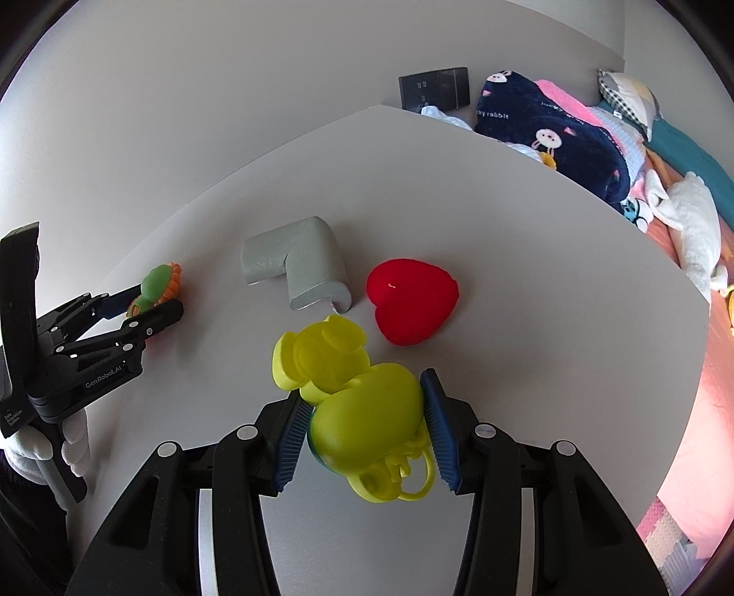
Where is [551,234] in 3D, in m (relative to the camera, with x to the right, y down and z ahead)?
(0.135, -0.054, 0.171)

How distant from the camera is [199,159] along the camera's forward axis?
0.263 m

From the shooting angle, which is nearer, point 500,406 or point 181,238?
point 500,406

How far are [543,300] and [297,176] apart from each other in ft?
0.812

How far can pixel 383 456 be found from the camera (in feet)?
0.307

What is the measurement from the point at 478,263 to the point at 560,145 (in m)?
0.335

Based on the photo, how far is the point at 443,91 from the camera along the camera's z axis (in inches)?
14.88

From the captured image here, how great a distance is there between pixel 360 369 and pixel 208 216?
0.834 feet

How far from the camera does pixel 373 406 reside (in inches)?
3.68

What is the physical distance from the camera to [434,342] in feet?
0.478

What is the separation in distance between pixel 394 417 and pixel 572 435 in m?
0.100

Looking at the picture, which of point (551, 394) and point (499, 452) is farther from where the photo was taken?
point (551, 394)

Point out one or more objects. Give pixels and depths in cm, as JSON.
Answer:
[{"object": "navy rabbit blanket", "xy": [551, 138], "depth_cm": 30.3}, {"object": "grey foam corner guard", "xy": [298, 264], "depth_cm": 14.9}, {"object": "dark socket panel", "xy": [434, 87], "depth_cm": 36.5}, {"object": "seahorse", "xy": [156, 284], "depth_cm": 17.2}, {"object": "red plush heart", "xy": [413, 305], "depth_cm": 13.4}, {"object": "yellow-green toy", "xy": [363, 413], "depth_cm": 9.1}]

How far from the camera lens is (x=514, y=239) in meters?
0.173

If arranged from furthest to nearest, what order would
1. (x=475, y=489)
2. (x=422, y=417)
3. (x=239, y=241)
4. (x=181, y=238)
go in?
(x=181, y=238) > (x=239, y=241) > (x=422, y=417) > (x=475, y=489)

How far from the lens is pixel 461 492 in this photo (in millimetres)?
63

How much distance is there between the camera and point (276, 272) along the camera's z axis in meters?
0.161

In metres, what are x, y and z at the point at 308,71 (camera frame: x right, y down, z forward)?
(-0.075, -0.302, 0.260)
